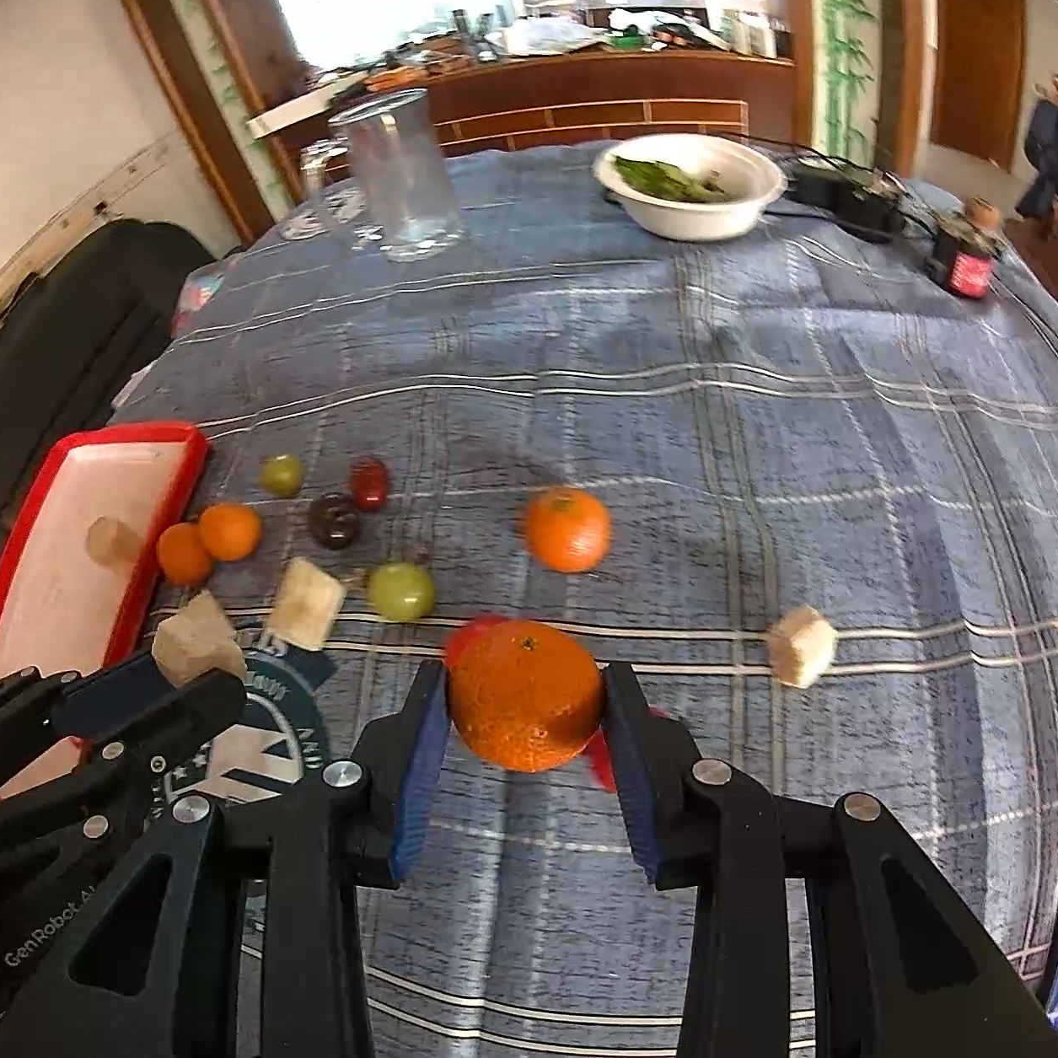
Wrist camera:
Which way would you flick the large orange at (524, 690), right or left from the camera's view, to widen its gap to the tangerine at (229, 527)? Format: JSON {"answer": "right"}
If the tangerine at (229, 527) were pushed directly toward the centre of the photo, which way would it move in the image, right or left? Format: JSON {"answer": "right"}
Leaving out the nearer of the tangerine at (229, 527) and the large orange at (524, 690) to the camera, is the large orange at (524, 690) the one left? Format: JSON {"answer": "no"}
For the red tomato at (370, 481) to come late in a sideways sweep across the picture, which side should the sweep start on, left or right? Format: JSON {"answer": "right"}
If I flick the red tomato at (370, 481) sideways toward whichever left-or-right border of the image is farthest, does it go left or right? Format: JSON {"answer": "right"}
